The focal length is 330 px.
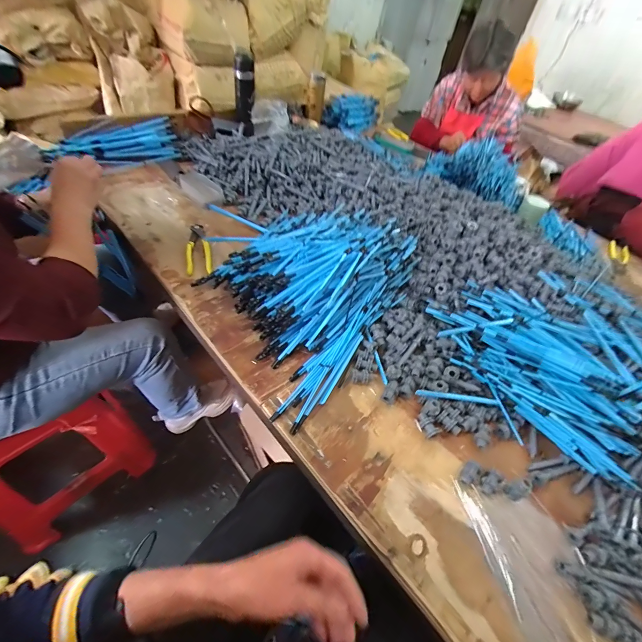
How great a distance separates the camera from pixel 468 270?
703mm

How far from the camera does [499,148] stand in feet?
3.488

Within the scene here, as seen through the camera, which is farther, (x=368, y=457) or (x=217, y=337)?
(x=217, y=337)

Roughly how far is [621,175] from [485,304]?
1.564m

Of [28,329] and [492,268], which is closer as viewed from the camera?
[28,329]

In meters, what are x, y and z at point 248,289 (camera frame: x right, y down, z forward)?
(-0.133, -0.058, 0.601)

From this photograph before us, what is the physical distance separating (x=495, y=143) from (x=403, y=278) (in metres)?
0.750

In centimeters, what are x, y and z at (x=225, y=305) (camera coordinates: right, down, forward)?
(-18.1, -2.9, 62.4)

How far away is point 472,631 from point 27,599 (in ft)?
1.497

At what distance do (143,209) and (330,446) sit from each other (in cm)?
77.8

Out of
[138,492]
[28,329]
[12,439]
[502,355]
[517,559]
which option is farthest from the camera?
[138,492]

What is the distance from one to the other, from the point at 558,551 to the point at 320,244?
58.3 centimetres

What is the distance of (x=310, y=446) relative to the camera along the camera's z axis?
0.479 meters

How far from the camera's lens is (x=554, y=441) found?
51.0 cm

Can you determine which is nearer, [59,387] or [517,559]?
[517,559]

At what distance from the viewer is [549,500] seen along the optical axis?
19.19 inches

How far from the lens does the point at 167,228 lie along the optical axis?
804 mm

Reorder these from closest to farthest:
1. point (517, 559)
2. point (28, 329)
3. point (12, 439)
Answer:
point (517, 559) < point (28, 329) < point (12, 439)

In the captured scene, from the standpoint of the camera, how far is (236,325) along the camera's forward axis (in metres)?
0.601

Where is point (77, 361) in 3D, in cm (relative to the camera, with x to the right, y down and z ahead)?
(-48.7, 8.2, 65.6)

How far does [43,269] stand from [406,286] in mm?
625

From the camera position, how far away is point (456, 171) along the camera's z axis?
0.990m

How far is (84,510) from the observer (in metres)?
0.959
